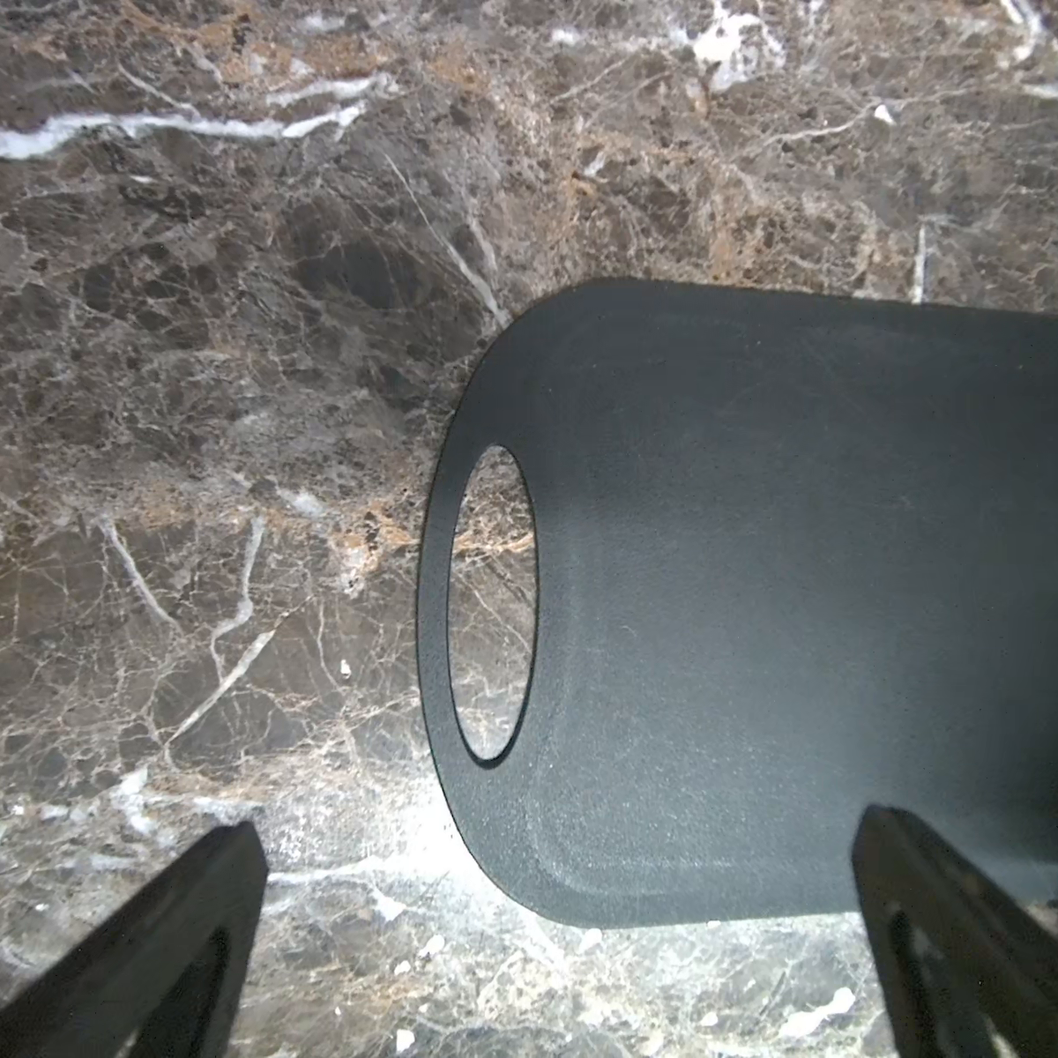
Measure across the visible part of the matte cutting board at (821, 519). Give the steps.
Actual span ≈ 21.2 cm
Edges: (787, 913), (841, 299)
Span in pixels = √((841 - 787)² + (913 - 299)²) = 616 px
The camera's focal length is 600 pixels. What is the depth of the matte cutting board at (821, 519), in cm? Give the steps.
Distance = focal length · actual span / span in pixels = 600 · 21.2 / 616 = 20.6 cm
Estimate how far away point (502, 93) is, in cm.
20.0
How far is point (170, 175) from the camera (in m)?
0.19
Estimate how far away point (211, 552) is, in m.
0.19
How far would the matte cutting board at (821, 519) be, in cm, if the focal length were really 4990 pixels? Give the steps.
Distance = focal length · actual span / span in pixels = 4990 · 21.2 / 616 = 171.7 cm
